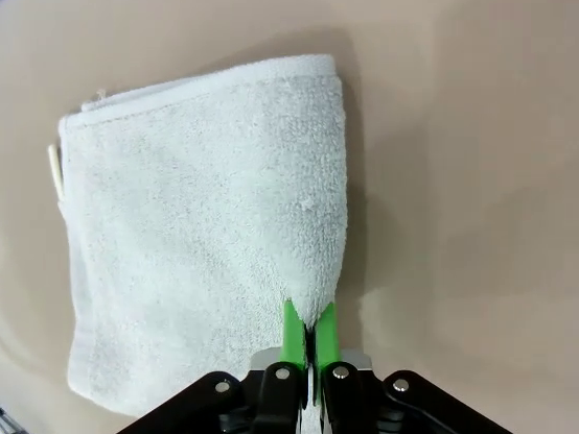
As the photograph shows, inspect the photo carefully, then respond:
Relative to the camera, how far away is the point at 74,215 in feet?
0.638

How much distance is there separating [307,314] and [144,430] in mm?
72

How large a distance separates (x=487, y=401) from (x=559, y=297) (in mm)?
67

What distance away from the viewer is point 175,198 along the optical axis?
0.535 feet

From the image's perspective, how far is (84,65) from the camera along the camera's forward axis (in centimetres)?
18.5

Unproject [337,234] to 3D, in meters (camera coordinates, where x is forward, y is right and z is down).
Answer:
(0.135, 0.017, 0.006)

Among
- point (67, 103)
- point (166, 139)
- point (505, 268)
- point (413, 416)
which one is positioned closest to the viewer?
point (413, 416)

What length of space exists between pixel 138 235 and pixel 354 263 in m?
0.104

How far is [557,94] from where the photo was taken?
0.348 ft

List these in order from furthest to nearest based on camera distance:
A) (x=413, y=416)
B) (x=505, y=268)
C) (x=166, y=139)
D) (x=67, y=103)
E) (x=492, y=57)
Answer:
(x=67, y=103), (x=166, y=139), (x=505, y=268), (x=492, y=57), (x=413, y=416)

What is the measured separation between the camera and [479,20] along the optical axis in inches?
4.29

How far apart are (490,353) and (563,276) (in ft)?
0.160

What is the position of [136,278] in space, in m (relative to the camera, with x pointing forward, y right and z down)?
(0.184, -0.080, 0.031)

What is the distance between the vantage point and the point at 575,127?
10.7 cm

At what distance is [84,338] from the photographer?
216 mm

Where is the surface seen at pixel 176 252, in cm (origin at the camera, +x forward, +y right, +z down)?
(16.9, -5.2, 1.6)

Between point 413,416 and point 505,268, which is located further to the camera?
point 505,268

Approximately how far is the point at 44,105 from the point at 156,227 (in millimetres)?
136

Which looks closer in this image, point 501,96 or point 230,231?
point 501,96

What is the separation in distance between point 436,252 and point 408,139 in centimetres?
4.7

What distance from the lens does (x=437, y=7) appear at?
113 mm

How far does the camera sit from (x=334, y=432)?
0.077m

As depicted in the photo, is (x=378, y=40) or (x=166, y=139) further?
(x=166, y=139)
